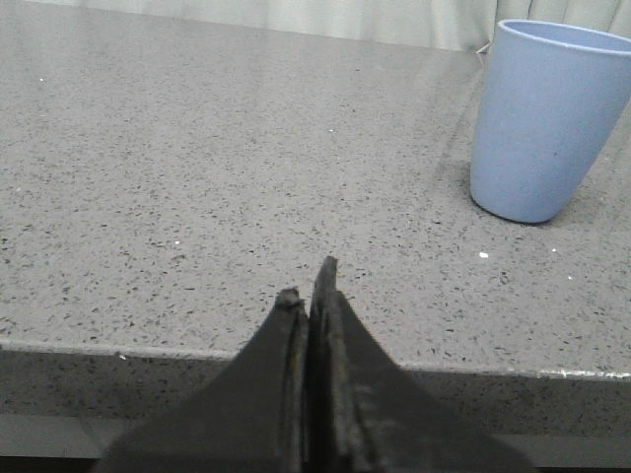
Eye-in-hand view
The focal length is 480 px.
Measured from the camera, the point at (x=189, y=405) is 67 mm away.
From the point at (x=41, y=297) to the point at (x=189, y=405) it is 160 mm.
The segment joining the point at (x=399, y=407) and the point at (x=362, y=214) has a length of 217 mm.
